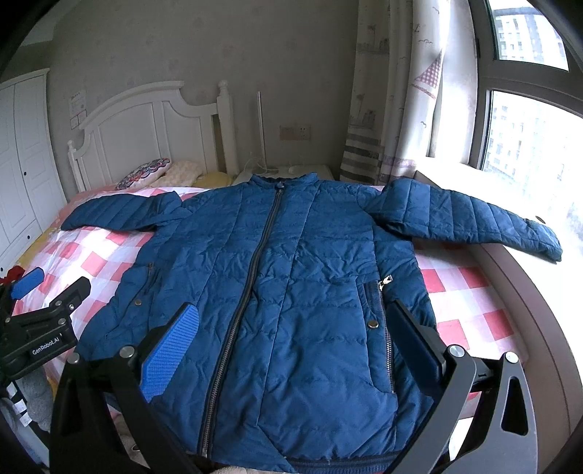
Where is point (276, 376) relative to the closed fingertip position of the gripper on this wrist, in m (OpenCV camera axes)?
(-0.018, 0.102, 0.070)

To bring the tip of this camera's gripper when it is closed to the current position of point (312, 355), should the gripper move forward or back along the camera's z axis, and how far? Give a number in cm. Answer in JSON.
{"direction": "forward", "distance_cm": 9.0}

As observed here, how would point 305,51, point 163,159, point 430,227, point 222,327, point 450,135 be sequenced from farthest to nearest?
point 163,159, point 305,51, point 450,135, point 430,227, point 222,327

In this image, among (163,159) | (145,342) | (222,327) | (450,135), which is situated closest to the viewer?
(145,342)

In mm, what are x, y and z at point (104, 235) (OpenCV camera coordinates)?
(-450, -12, 399)

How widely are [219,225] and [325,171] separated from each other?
37.76 inches

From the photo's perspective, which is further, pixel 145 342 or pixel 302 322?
pixel 302 322

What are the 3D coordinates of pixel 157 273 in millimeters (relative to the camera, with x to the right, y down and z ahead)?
(-212, 52, 305)

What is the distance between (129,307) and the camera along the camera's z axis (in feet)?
0.810

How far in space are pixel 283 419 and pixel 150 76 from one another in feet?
5.568

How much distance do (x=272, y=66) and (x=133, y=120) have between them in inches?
38.42

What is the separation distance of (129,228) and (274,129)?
107.8cm

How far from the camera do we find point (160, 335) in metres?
0.077

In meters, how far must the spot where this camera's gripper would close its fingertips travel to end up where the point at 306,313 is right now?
0.153

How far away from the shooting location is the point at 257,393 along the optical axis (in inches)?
7.18

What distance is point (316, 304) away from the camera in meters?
0.283

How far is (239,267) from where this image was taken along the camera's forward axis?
33.7cm

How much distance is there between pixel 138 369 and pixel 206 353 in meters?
0.185

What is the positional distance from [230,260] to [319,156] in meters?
1.174

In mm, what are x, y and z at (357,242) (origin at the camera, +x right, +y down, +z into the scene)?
(117, 4, 395)

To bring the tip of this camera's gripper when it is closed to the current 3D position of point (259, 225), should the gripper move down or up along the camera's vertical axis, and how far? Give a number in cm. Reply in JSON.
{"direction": "up", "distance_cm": 6.6}

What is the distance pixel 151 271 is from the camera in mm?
309

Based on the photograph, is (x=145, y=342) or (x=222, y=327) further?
(x=222, y=327)

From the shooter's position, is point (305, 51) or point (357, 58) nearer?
point (357, 58)

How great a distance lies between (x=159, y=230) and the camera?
40.6cm

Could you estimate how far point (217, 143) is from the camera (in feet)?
4.074

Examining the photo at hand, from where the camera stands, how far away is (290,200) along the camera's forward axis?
1.718ft
